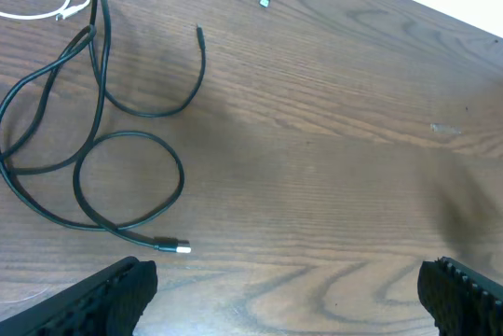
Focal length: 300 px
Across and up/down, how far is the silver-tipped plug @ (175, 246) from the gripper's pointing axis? The sideways and vertical offset from the gripper's axis to the silver-tipped plug @ (175, 246) is 0.116 meters left and 0.135 meters down.
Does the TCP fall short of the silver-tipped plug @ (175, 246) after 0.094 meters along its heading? yes
